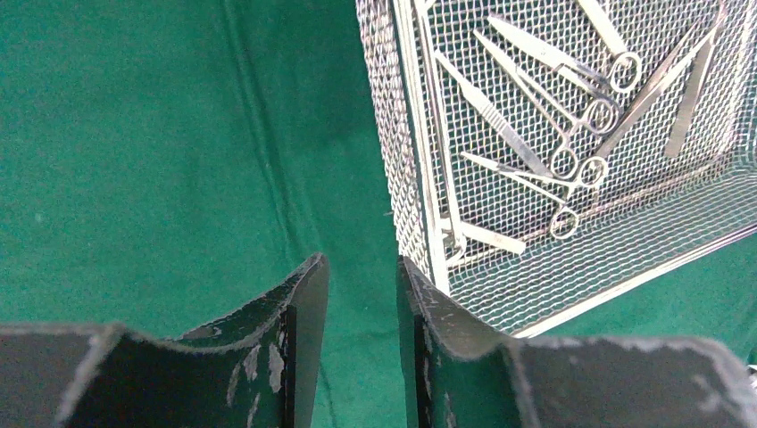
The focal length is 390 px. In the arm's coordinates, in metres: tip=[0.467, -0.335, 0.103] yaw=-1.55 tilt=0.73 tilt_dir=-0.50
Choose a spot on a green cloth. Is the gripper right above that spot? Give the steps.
Green cloth: pixel (193, 169)
Spot straight below the gripper: (312, 213)
Gap right in the image ≈ -0.058 m
Gap up in the image ≈ 0.027 m
Image right, in the arm's axes = (cos(yaw), sin(yaw)) = (cos(-1.55), sin(-1.55)) = (0.021, -1.000)
Image up, in the arm's axes = (-sin(yaw), cos(yaw)) = (1.000, 0.021)
Move = gap right · image right + gap up · image up = -0.058 · (0.021, -1.000) + 0.027 · (1.000, 0.021) = (0.026, 0.059) m
Target = tip + move = (0.467, -0.335) + (0.026, 0.059) = (0.493, -0.276) m
Distance to move = √(0.026² + 0.059²) = 0.064 m
Lined up (within 0.02 m)? 0.064 ≥ 0.02, so no
